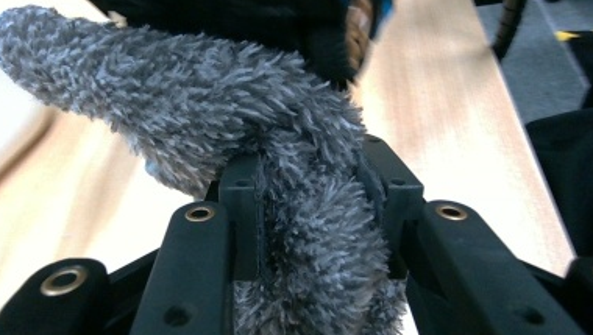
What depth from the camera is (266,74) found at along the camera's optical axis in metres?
0.09

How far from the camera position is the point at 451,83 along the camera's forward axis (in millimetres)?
208

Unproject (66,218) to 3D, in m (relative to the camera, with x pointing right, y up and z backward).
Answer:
(-0.126, -0.028, -0.180)

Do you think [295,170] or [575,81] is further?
[575,81]

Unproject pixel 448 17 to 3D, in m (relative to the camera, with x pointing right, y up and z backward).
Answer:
(0.109, 0.108, -0.247)

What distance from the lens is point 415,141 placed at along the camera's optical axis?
0.607 ft

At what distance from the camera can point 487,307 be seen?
0.167 feet

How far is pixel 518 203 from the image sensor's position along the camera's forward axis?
0.518ft

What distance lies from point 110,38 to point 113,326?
7.7 cm

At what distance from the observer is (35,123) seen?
0.21 m

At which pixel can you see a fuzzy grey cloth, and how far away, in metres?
(211, 106), 0.089 metres

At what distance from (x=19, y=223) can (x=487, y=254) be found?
22.3 cm

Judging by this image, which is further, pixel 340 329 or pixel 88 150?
pixel 88 150

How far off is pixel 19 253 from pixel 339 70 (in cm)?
18.8

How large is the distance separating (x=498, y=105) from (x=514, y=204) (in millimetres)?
65

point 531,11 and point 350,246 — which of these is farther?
point 531,11

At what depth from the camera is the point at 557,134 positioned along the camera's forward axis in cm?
27.5

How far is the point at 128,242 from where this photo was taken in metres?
0.17
